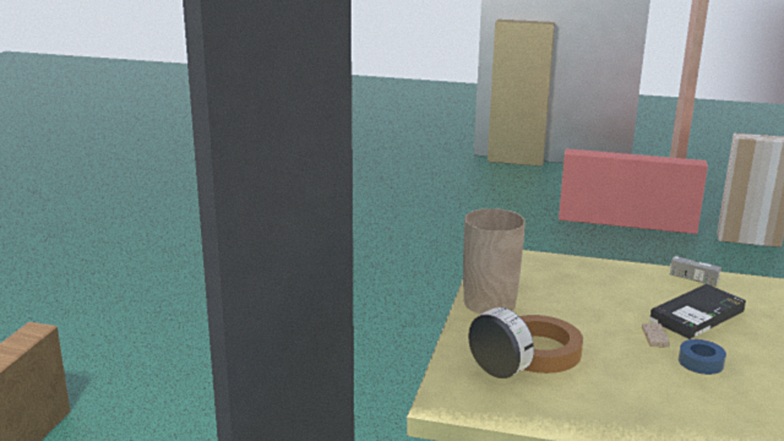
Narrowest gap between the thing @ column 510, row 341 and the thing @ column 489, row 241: 10.8 cm
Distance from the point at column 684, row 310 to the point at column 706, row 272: 14.6 cm
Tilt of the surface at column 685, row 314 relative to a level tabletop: 0°
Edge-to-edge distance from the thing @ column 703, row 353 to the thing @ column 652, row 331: 2.0 cm
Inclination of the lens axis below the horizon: 22°
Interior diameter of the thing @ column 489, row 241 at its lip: 8.2 cm
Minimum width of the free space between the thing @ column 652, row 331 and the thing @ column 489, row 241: 17.8 cm
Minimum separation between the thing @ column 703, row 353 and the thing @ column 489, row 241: 23.7 cm
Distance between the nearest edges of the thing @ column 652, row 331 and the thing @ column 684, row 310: 0.7 cm
